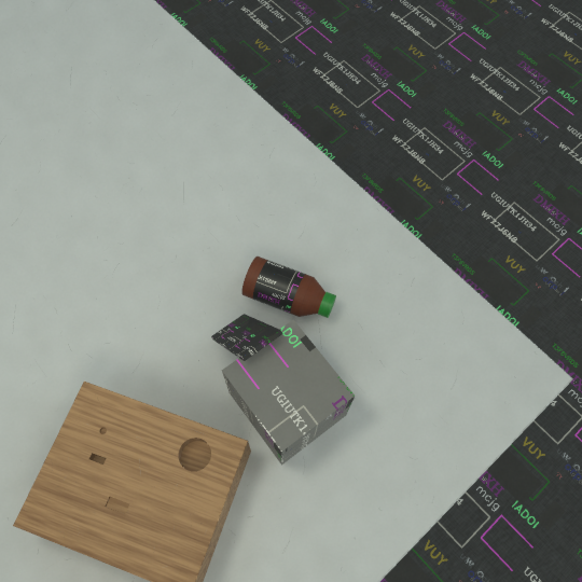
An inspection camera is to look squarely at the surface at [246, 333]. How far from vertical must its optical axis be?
56°

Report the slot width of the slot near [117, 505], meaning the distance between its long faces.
1 cm

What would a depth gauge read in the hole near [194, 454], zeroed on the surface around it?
2 cm

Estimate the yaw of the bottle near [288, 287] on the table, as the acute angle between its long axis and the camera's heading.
69°

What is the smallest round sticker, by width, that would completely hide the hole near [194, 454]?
3 cm

